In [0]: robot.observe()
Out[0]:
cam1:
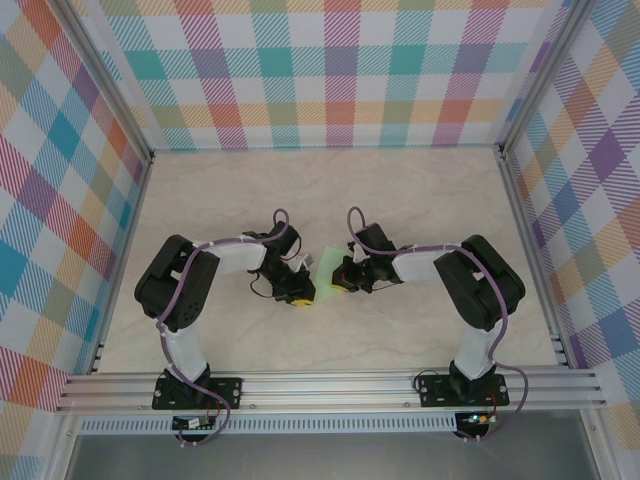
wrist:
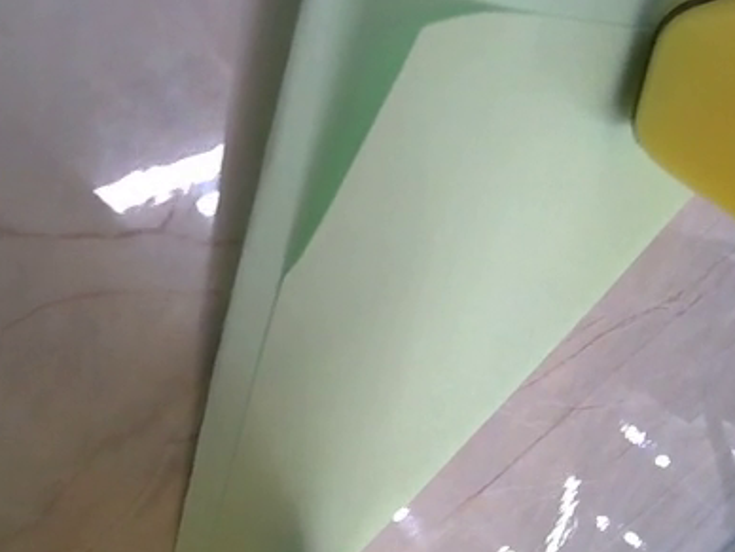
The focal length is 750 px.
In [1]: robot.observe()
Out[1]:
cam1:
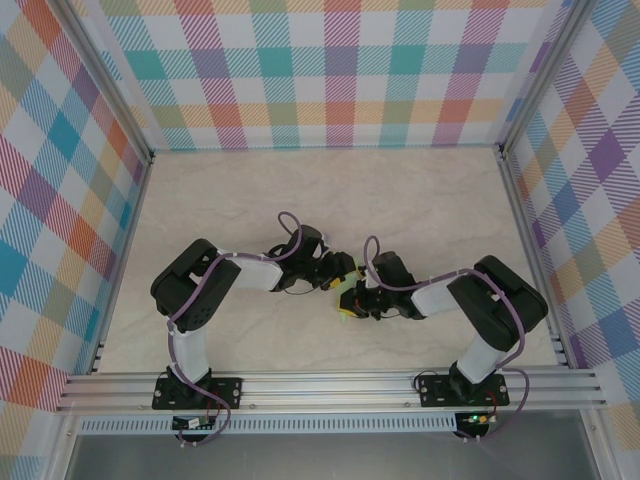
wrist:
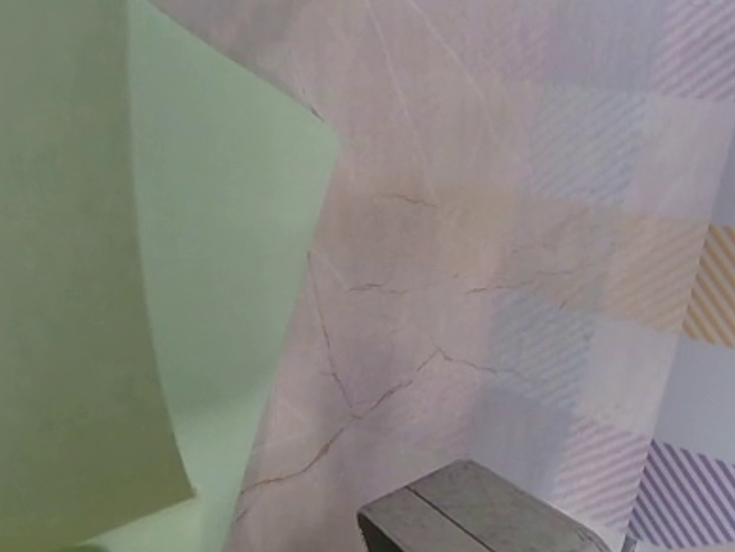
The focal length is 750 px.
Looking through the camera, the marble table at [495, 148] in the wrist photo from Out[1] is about 17.5 centimeters away.
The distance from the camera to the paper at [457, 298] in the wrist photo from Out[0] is 8.6 centimeters.
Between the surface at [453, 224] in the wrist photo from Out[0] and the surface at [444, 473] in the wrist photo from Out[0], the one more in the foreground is the surface at [453, 224] in the wrist photo from Out[0].
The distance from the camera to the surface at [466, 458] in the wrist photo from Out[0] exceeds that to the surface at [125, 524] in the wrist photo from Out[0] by 4.1 centimeters.
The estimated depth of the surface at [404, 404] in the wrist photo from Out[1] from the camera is 16.5 centimeters.
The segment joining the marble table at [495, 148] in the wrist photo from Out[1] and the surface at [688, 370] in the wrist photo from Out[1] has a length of 48.4 centimeters.
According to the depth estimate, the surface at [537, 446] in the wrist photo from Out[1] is 27.4 centimeters from the camera.
